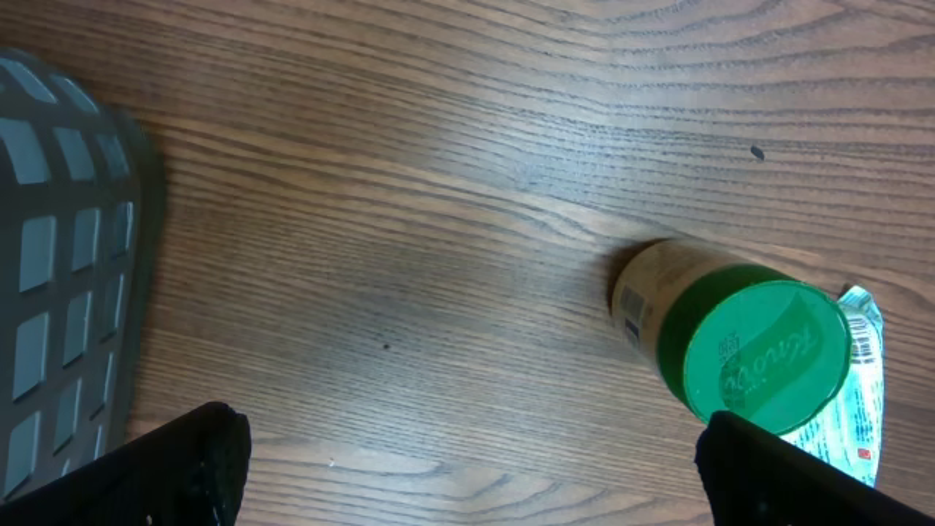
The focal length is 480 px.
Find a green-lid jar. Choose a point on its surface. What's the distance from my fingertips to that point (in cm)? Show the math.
Where the fingertips would meet: at (464, 432), depth ≈ 9.5 cm
Green-lid jar: at (738, 330), depth ≈ 17.5 cm
Forward = object depth − fingertip depth = 17.5 − 9.5 = 8.0 cm
Right of the fingertips ≈ 10.1 cm
Down from the fingertips ≈ -0.9 cm
Straight-line distance = √(forward² + right² + down²) = √(8.0² + 10.1² + (-0.9)²) = 12.9 cm
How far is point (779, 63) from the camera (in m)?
0.23
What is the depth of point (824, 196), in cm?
25.0
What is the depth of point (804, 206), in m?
0.25
